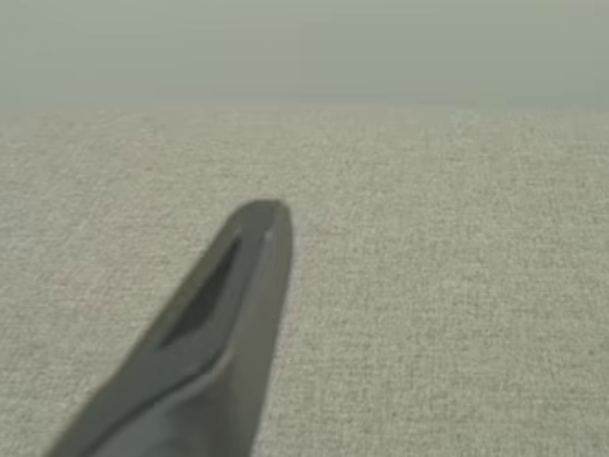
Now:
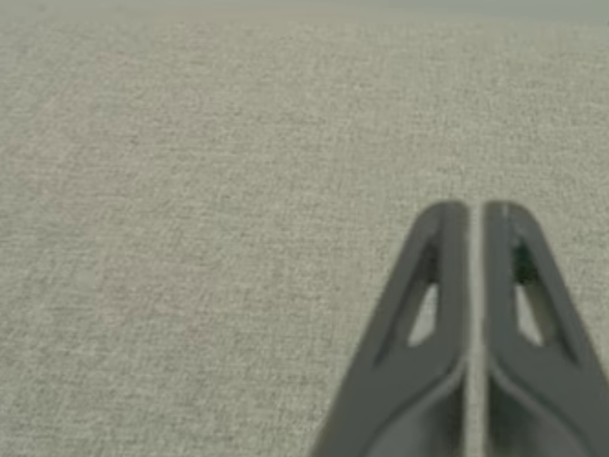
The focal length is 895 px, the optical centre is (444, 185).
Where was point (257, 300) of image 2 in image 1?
[290, 424]
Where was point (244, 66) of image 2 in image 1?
[269, 177]
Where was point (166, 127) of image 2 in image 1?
[194, 245]
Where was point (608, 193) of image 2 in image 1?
out of view
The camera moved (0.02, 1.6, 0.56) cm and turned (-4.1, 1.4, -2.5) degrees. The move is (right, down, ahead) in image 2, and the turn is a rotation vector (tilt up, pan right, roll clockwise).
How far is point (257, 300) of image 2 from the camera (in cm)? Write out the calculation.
Match in image 1: (290, 424)
Lens distortion: small
Without the rotation = (290, 424) rotated by (4.1, -1.4, 2.5) degrees = (261, 350)
Parallax in y = 350 - 300 = 50 px
Pixels from centre = 350 - 185 = 165 px
Depth = (focal length * move down - pixels from centre * move ahead) / parallax = (895 * 1.6 - 165 * 0.56) / 50 = (1432 - 92.4) / 50 = 1339.6 / 50 = 26.8 cm
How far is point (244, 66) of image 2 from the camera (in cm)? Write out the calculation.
Match in image 1: (269, 177)
Lens distortion: small
Without the rotation = (269, 177) rotated by (4.1, -1.4, 2.5) degrees = (247, 104)
Parallax in y = 104 - 66 = 38 px
Pixels from centre = 104 - 185 = -81 px
Depth = (focal length * move down - pixels from centre * move ahead) / parallax = (895 * 1.6 - (-81) * 0.56) / 38 = (1432 - (-45.36)) / 38 = 1477.36 / 38 = 38.9 cm
